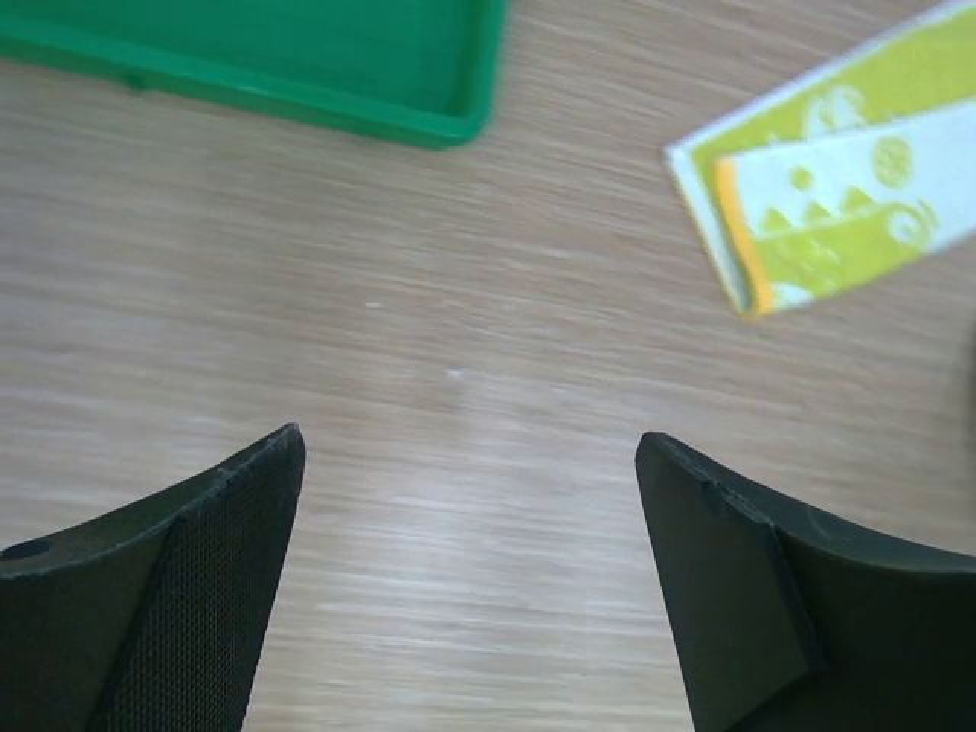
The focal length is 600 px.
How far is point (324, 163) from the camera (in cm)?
34.9
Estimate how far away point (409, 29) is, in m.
0.354
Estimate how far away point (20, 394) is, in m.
0.319
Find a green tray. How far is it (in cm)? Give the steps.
Location: (391, 69)
Endpoints: (90, 73), (494, 73)
Size in pixels = 494 − 90 = 404 px
Real size ≈ 21.5 cm
Distance from the camera = focal length × real size / size in pixels = 600 × 21.5 / 404 = 31.9 cm
